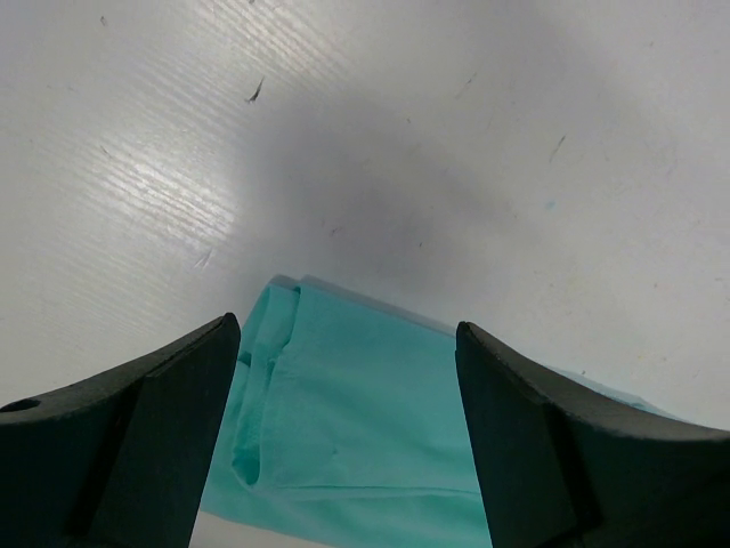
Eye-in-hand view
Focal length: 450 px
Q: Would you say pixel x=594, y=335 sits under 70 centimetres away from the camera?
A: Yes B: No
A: A
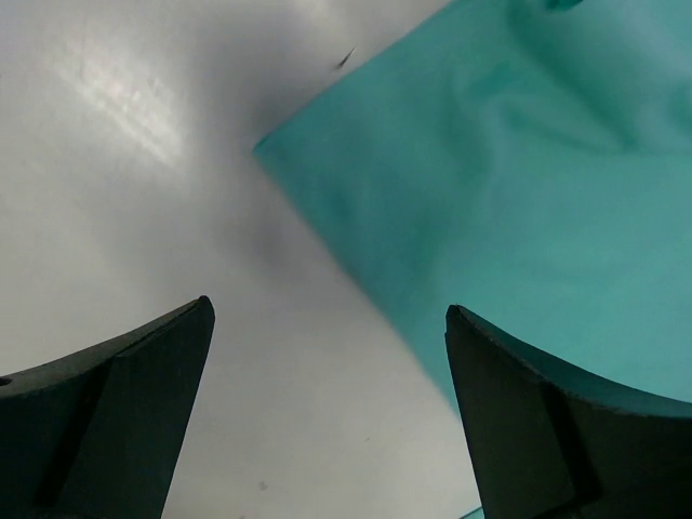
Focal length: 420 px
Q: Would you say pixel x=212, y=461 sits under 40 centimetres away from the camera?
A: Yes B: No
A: A
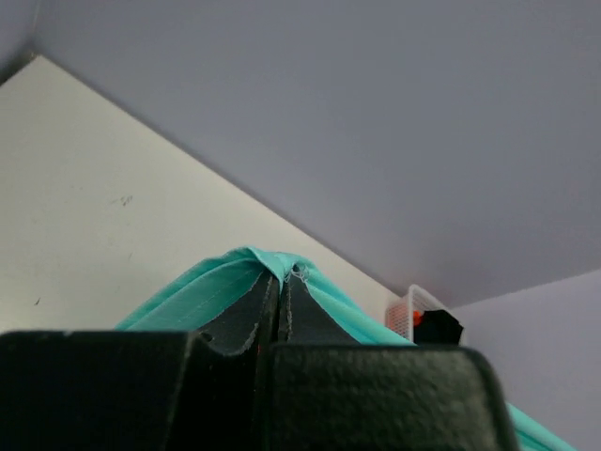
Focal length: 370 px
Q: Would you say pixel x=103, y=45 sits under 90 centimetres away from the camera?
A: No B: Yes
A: B
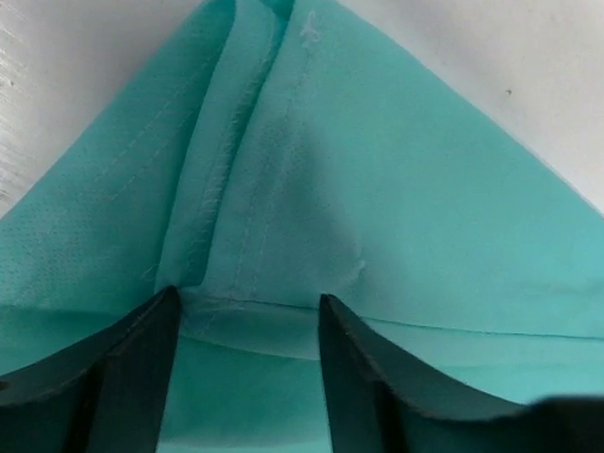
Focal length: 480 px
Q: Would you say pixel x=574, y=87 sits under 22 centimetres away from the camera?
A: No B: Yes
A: B
